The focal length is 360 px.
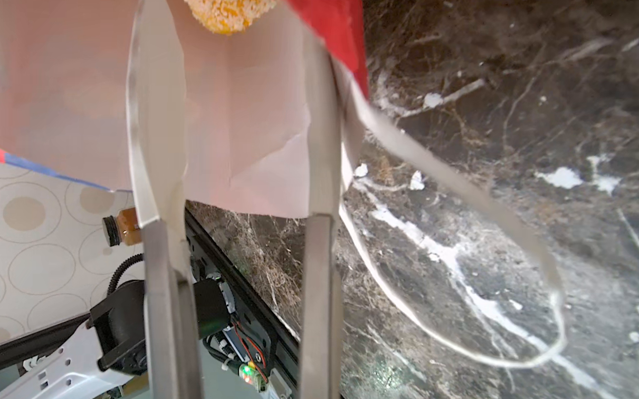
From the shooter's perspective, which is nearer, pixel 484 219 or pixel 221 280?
pixel 484 219

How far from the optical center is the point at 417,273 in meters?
0.218

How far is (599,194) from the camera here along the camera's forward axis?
0.154 meters

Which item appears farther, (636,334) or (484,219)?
(484,219)

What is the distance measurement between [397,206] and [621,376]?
11.3 cm

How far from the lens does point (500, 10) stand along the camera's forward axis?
166mm

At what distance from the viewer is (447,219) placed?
7.82 inches

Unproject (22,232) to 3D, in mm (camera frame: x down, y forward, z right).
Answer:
(48, 496, -482)

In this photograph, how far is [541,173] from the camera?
16.6 cm

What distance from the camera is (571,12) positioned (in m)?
0.151

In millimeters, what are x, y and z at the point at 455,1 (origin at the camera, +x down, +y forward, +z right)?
(-81, 178, 57)

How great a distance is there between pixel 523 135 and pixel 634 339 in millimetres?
82

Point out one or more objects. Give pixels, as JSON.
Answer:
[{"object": "paper bag", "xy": [53, 54]}]

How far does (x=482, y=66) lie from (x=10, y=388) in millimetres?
478

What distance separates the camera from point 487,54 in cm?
17.2

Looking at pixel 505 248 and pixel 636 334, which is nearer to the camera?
pixel 636 334

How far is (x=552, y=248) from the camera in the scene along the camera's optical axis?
0.551ft

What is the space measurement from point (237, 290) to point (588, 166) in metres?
0.327
